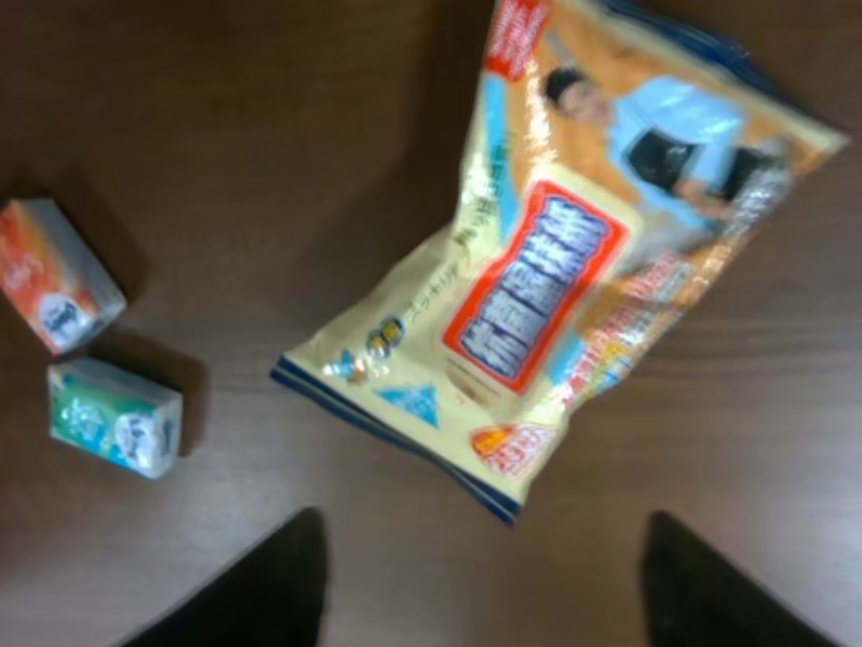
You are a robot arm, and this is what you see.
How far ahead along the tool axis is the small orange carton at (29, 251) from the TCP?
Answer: around 23.0cm
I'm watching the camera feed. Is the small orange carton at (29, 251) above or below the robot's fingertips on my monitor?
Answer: above
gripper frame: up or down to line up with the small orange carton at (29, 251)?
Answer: down
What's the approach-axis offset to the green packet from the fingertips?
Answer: around 21.1cm
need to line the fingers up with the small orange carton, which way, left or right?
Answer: left
